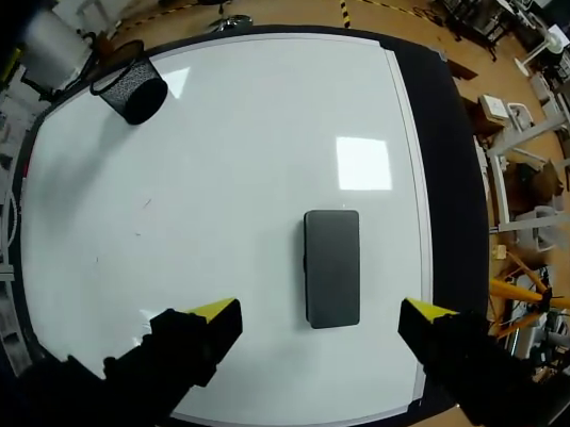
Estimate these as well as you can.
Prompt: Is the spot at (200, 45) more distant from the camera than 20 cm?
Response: Yes.

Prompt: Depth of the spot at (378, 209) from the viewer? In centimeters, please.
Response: 23.4 cm.

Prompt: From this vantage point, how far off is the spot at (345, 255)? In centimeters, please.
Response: 18.5 cm.

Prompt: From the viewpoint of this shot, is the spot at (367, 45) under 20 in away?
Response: Yes.

